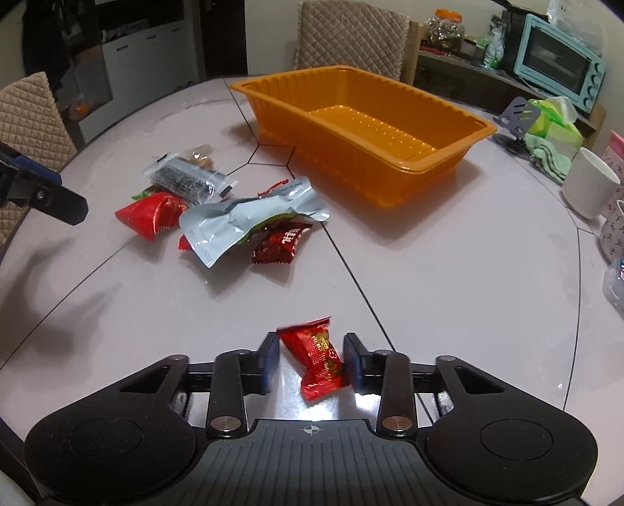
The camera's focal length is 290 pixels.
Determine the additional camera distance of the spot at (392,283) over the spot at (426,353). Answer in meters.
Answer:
It's 0.037 meters deeper.
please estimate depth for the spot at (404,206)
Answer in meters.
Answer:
That's 0.270 meters.
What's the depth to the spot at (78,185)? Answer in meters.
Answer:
I'd say 0.300 meters.
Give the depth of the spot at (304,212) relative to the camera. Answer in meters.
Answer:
Roughly 0.230 meters from the viewpoint.
